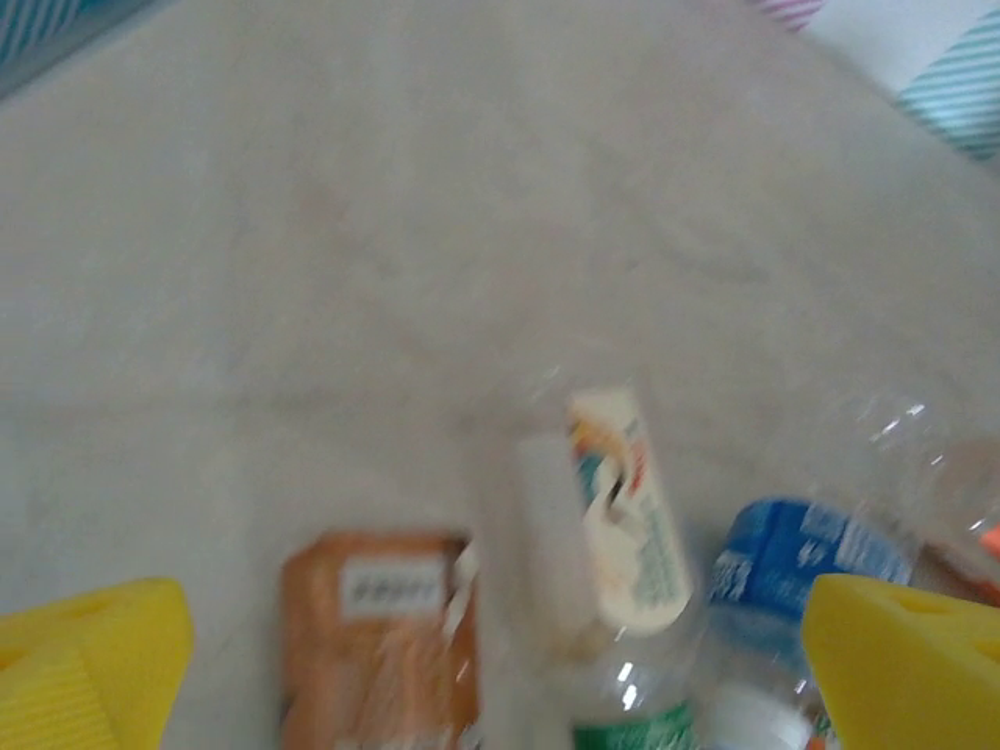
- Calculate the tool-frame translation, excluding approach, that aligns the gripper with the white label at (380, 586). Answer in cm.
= 3.0 left, 5.1 down
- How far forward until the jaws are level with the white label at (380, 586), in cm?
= 5.5
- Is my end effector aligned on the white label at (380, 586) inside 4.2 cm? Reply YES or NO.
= NO
